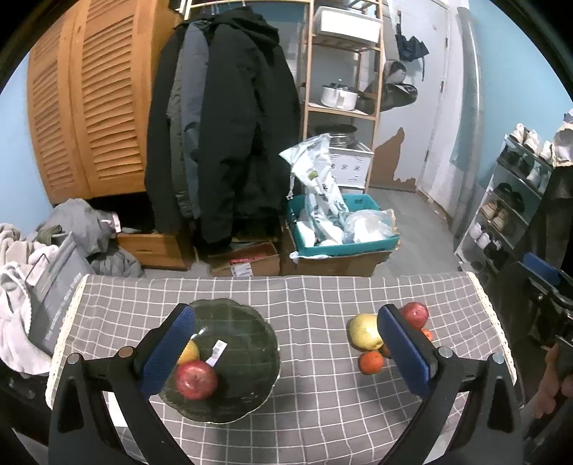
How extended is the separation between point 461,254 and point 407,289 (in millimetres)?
1102

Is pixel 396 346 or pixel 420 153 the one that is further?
pixel 420 153

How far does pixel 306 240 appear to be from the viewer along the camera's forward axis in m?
0.695

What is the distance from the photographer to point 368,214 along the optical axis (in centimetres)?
67.3

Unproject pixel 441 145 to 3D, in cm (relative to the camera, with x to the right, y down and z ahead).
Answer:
(134.0, -82.2, 140.3)

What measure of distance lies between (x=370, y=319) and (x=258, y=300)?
23.3 centimetres

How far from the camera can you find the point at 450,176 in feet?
4.621

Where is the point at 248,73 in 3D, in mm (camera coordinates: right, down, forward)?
(-101, -465, 473)

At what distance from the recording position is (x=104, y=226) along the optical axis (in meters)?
0.647

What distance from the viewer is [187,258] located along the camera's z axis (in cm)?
92.5

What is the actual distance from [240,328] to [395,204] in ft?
5.287

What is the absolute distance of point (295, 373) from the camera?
325 millimetres

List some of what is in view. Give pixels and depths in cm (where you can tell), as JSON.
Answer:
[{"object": "wooden shelf rack", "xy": [340, 89], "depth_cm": 66.7}, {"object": "red apple", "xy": [196, 379], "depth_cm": 27.3}, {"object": "dark glass plate", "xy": [251, 333]}, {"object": "checked tablecloth", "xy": [315, 386], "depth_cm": 31.1}, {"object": "shoe rack", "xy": [509, 200]}, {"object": "yellow fruit", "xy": [190, 352], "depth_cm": 32.3}]

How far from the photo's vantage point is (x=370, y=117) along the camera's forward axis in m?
0.713

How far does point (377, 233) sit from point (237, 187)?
0.487 metres

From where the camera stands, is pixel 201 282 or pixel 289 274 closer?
pixel 201 282

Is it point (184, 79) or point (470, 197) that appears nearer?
point (184, 79)

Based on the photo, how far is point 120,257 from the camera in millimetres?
765
